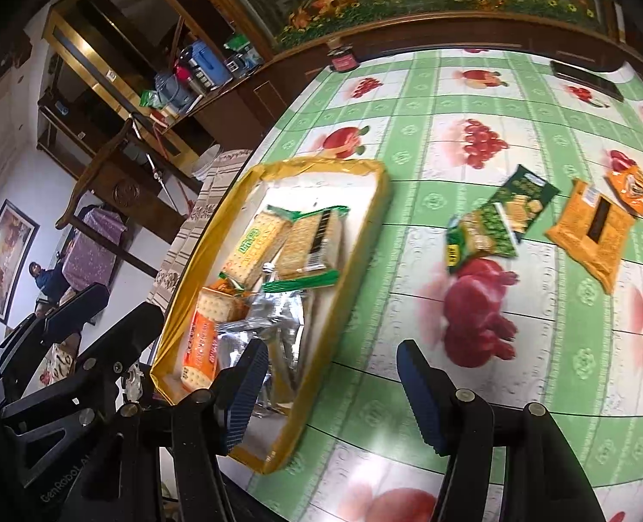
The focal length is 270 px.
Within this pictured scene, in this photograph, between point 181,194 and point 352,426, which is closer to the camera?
point 352,426

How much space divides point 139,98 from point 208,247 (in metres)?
1.95

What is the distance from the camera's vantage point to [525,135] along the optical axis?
217 mm

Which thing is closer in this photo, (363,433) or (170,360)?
(363,433)

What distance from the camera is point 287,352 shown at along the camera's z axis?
0.659 feet

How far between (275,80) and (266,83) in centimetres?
5.3

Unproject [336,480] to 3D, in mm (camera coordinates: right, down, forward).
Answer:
(10, 168, 151)

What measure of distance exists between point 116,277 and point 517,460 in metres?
3.77

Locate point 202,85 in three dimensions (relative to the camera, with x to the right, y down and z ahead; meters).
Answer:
(-0.783, -1.160, 1.321)

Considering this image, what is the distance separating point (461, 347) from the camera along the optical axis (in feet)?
0.54

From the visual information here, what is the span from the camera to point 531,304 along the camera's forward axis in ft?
0.50

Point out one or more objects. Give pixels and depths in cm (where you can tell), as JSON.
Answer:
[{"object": "phone", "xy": [588, 80]}, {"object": "dark green snack pack", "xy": [511, 215], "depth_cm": 17.9}, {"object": "orange-yellow pack", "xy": [590, 234]}, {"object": "small orange packet", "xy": [635, 189]}]

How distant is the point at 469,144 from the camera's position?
0.25 metres

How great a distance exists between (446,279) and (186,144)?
2165 mm

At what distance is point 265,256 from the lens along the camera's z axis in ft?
0.92

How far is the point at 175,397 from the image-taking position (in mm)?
217

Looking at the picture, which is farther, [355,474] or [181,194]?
[181,194]

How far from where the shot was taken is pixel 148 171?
8.729ft
